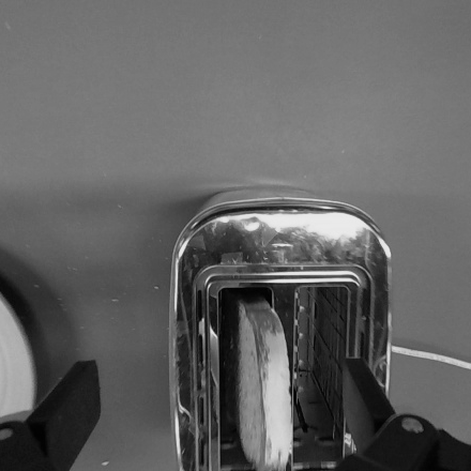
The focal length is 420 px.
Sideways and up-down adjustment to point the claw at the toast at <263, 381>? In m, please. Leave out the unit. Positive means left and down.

-0.020, +0.047

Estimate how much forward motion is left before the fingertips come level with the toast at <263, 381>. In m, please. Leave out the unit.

0.075

